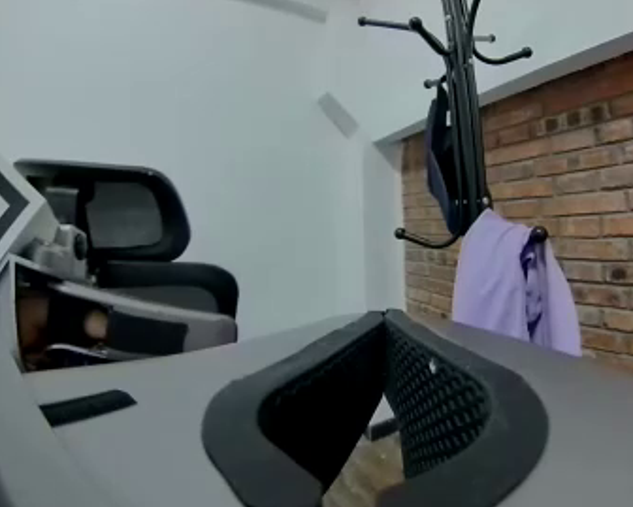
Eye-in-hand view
(1) How far do you reckon pixel [294, 245] is from the rack @ [462, 72]? [m]
(Use "skip" if it's out of view.)
Solution: approx. 0.983 m
(2) Does pixel [475, 134] or pixel [309, 134] sit farther from the camera?
Solution: pixel [309, 134]
